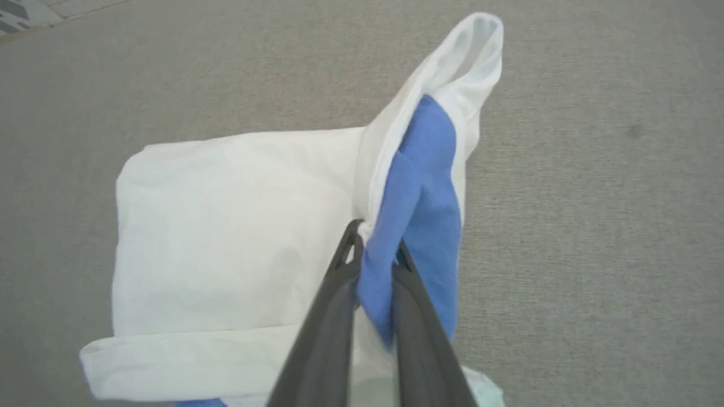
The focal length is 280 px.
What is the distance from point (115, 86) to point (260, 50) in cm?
17.0

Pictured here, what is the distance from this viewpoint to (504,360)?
162 mm

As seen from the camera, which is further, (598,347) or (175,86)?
(175,86)

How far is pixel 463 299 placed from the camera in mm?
171

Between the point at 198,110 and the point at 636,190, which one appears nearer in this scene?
the point at 636,190

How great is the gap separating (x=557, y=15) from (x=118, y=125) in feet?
1.323

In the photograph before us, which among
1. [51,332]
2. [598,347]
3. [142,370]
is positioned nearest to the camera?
[598,347]

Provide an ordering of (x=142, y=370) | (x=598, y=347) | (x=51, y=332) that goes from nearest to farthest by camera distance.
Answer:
(x=598, y=347) < (x=142, y=370) < (x=51, y=332)

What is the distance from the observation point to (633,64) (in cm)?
19.8

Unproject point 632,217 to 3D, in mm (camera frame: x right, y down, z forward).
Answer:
(172, 10, 172)

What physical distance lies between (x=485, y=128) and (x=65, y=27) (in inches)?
22.35

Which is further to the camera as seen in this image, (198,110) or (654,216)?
(198,110)

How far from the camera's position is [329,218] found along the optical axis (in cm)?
18.2

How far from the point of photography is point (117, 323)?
0.199 m

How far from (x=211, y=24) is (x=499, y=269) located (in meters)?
0.350

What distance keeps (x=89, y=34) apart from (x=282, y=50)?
0.307 meters

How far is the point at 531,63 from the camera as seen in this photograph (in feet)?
0.673

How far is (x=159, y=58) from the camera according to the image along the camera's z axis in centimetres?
28.3

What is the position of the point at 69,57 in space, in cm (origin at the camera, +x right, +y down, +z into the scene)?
(-37.1, -18.5, 33.3)

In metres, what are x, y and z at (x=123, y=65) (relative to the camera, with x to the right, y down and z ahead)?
(-0.260, -0.150, 0.294)

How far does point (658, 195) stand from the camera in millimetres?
173

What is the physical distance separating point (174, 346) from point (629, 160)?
0.327 metres

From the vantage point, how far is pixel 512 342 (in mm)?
163
